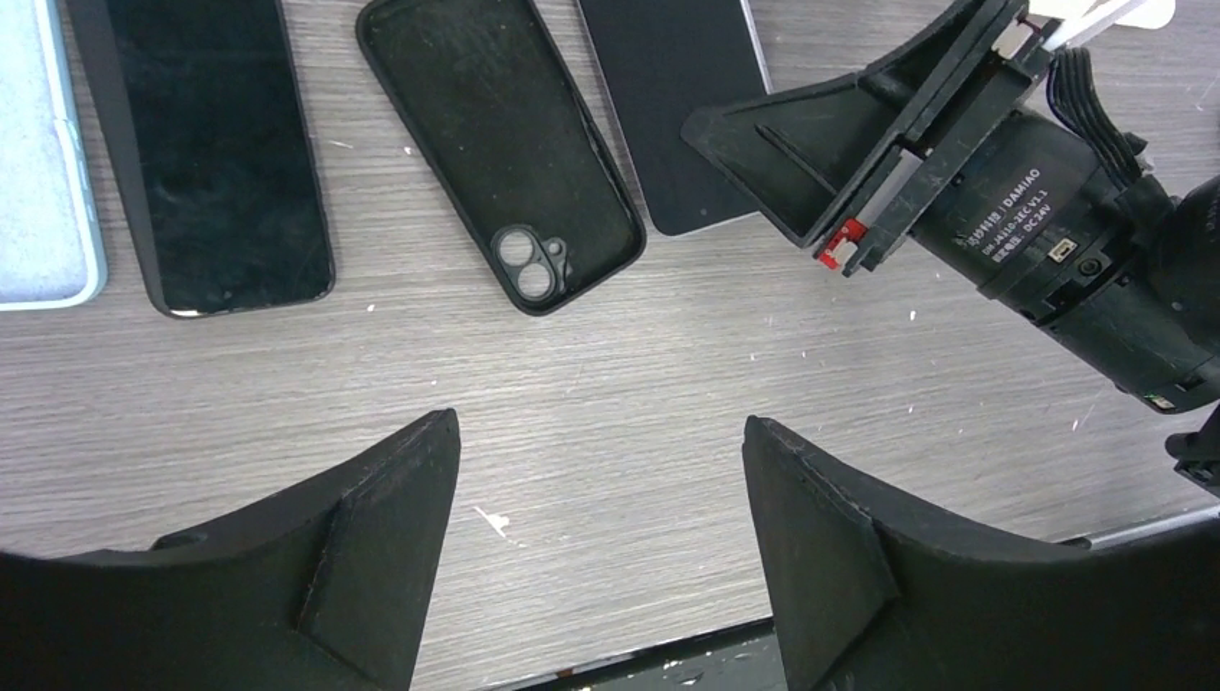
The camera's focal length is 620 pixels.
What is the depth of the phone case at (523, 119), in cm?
28.5
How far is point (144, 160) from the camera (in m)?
0.241
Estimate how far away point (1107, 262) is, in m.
0.193
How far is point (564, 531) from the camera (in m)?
0.341
